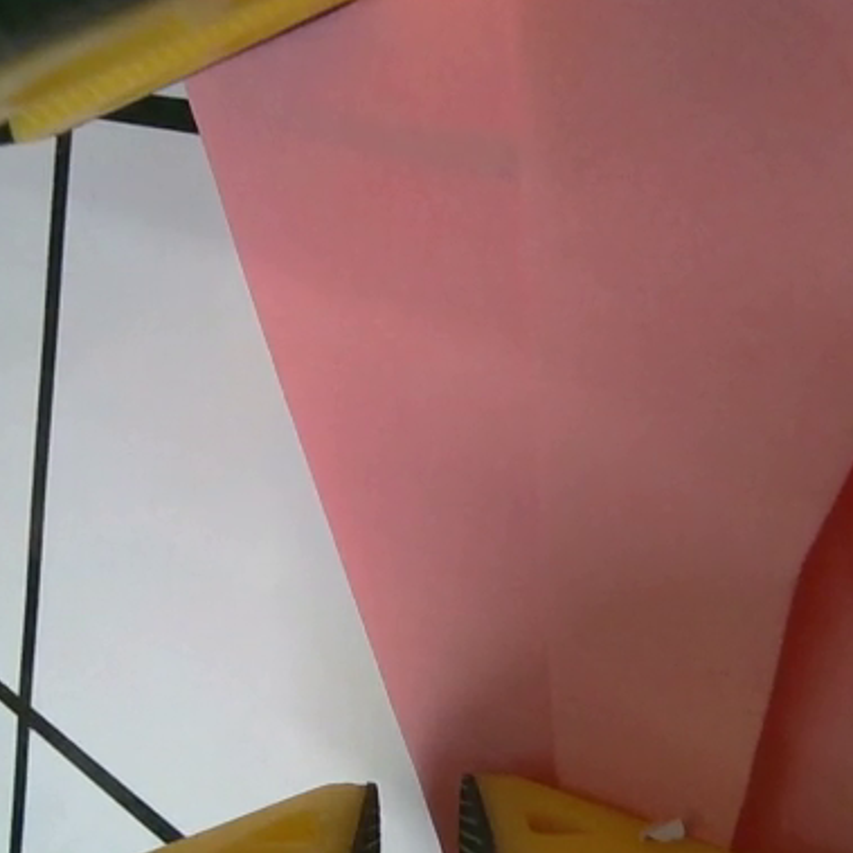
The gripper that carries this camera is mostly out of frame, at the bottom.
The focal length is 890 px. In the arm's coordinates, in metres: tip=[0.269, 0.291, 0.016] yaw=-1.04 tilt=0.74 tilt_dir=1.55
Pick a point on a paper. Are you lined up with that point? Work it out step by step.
Paper: at (698, 354)
Going straight down, the gripper lands at: (457, 804)
Offset right in the picture: about 0.027 m
Offset up in the picture: about 0.048 m
Picture right, in the arm's axes = (cos(yaw), sin(yaw)) = (cos(-1.04), sin(-1.04)) = (0.506, -0.862)
Picture up, in the arm's axes = (-sin(yaw), cos(yaw)) = (0.862, 0.506)
Move = offset right * picture right + offset up * picture up = 0.027 * (0.506, -0.862) + 0.048 * (0.862, 0.506) = (0.055, 0.001) m
New position = tip + move = (0.269, 0.291) + (0.055, 0.001) = (0.324, 0.292) m
Distance to move = sqrt(0.055^2 + 0.001^2) = 0.055 m
Lined up (within 0.02 m)? 0.055 >= 0.02, so no
